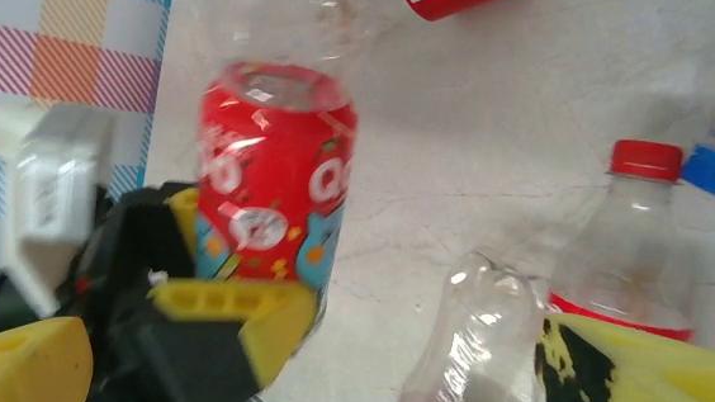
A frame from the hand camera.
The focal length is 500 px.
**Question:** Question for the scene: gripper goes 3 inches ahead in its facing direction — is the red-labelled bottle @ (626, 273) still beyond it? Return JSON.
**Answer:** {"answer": true}

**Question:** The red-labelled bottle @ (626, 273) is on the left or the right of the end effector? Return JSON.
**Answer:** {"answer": "right"}

